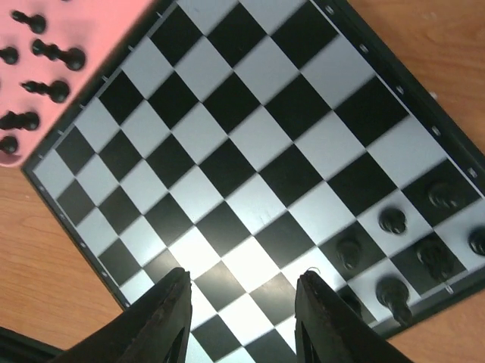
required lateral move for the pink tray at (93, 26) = left
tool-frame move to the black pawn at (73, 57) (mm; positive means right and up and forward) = [-142, 59, 185]
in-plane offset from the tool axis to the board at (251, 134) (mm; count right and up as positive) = [3, 13]
